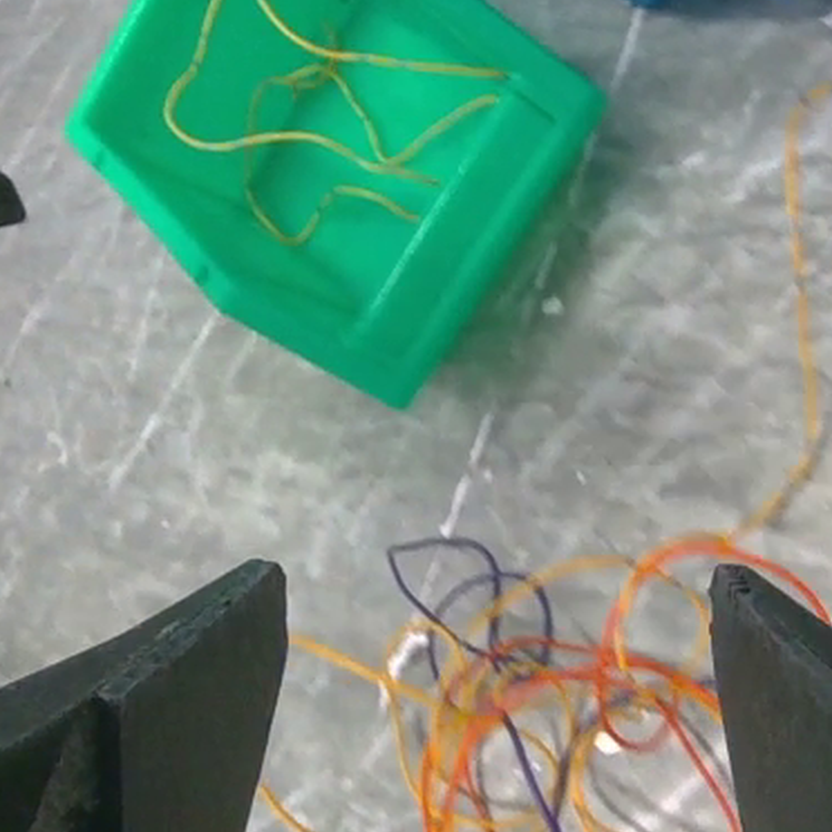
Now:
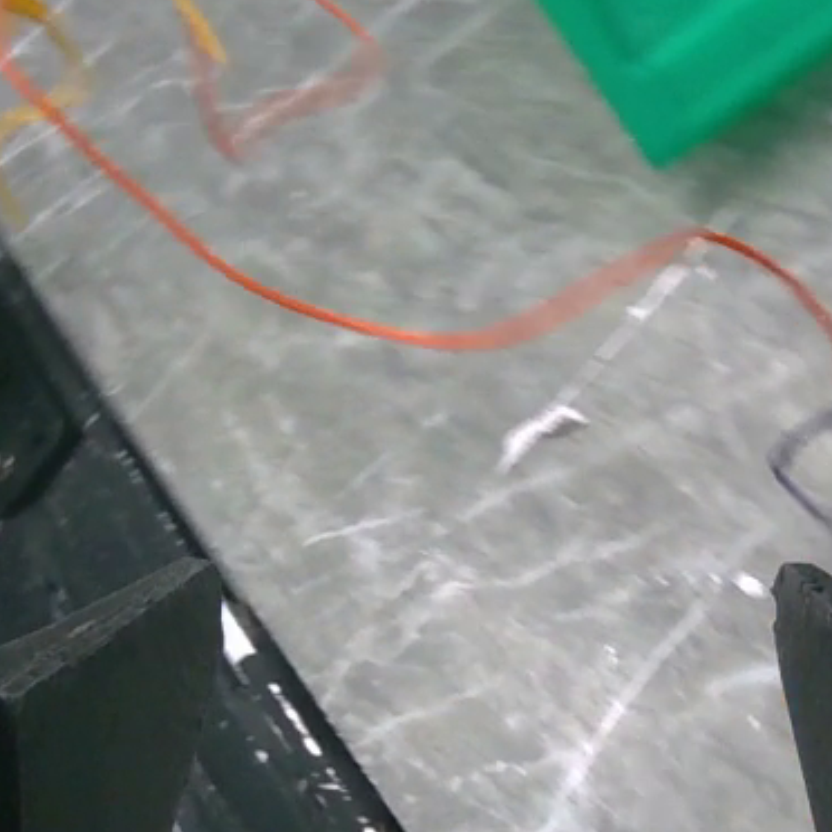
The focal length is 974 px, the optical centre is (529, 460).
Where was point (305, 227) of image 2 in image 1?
[176, 550]
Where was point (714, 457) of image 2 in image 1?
[542, 636]
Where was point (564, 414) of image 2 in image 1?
[415, 641]
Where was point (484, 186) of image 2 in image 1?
[300, 464]
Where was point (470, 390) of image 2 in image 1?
[339, 647]
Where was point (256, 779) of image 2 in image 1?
out of view
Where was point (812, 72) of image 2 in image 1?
[514, 277]
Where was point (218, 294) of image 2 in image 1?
hidden
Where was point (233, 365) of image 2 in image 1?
hidden
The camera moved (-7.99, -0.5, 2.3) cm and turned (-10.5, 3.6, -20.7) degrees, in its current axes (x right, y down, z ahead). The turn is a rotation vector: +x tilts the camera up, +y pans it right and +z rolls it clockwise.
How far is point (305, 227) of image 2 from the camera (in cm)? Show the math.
Match in image 1: (176, 550)
Lens distortion: small
With the camera's turn undone = (176, 550) rotated by (10.5, -3.6, 20.7) degrees = (125, 228)
Parallax in x = 125 − 305 = -180 px
Pixels from centre = 125 − 529 = -404 px
Depth = (focal length × move right − pixels from centre × move ahead) / parallax = (974 × (-7.99) − (-404) × 2.3) / (-180) = (-7782.26 − (-929.2)) / (-180) = -6853.06 / (-180) = 38.1 cm
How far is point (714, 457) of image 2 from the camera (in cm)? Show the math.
Match in image 1: (542, 636)
Lens distortion: small
With the camera's turn undone = (542, 636) rotated by (10.5, -3.6, 20.7) degrees = (452, 442)
Parallax in x = 452 − 714 = -262 px
Pixels from centre = 452 − 529 = -77 px
Depth = (focal length × move right − pixels from centre × move ahead) / parallax = (974 × (-7.99) − (-77) × 2.3) / (-262) = (-7782.26 − (-177.1)) / (-262) = -7605.16 / (-262) = 29.0 cm
